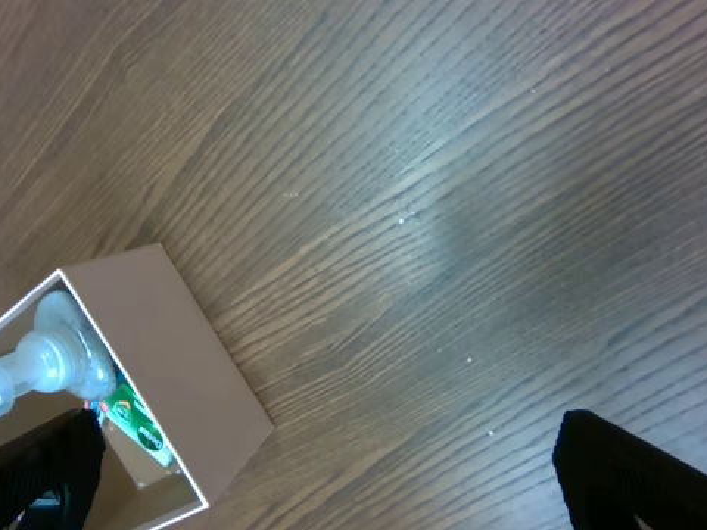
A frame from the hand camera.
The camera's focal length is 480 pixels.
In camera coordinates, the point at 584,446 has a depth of 3 inches.
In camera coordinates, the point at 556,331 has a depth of 13 inches.
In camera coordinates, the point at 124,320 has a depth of 13 inches.
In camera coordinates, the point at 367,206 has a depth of 14 inches.
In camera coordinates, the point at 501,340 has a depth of 13 inches.
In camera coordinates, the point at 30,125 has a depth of 16 inches.
